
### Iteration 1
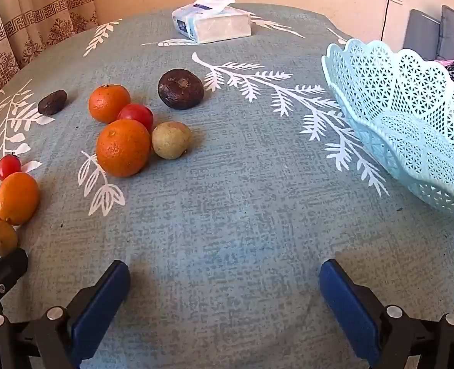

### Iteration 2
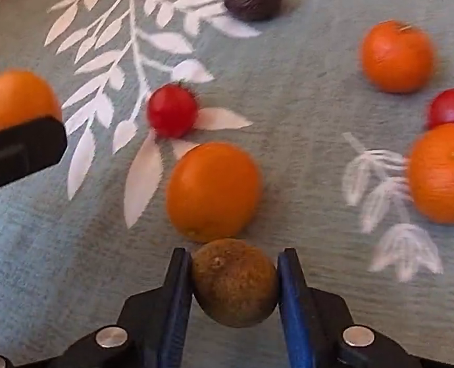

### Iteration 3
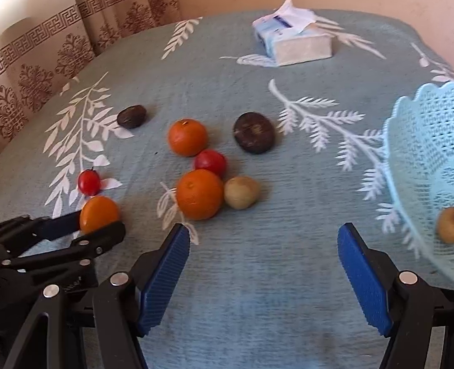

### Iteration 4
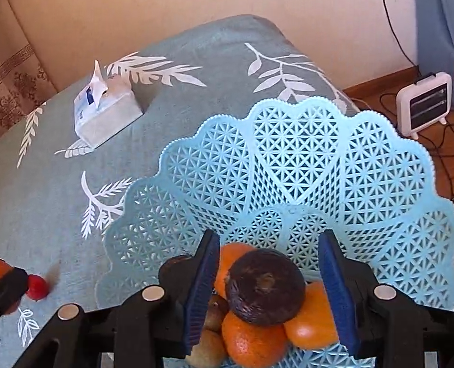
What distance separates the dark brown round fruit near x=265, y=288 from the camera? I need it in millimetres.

roughly 132 mm

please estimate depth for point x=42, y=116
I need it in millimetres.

roughly 521 mm

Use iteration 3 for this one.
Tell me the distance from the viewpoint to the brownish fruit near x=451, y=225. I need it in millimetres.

roughly 127 mm

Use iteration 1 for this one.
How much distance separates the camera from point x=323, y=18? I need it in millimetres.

roughly 411 mm

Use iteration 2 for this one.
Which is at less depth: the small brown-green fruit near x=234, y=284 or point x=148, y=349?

point x=148, y=349

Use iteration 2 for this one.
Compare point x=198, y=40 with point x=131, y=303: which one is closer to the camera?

point x=131, y=303

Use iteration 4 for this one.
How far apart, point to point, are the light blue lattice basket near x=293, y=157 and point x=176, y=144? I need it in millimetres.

roughly 89 mm

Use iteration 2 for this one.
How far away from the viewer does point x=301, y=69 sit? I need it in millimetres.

roughly 218 mm

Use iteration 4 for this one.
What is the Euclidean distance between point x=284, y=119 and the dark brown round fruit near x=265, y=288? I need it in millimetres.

roughly 125 mm

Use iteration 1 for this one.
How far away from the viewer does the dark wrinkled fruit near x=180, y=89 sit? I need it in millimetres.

roughly 186 mm

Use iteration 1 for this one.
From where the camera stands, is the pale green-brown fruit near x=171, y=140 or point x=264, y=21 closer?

the pale green-brown fruit near x=171, y=140

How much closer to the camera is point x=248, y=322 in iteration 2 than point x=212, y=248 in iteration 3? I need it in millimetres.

78 mm

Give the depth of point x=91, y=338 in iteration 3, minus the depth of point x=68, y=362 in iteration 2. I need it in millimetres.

83 mm

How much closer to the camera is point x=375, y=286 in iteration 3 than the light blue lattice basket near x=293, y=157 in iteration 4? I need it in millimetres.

144 mm

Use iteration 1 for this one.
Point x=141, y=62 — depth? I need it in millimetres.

roughly 276 mm

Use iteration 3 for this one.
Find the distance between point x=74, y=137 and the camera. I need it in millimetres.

roughly 337 mm

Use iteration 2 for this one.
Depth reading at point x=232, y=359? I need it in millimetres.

roughly 135 mm

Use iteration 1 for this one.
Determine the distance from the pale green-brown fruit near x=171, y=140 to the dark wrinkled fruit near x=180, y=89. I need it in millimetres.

roughly 67 mm

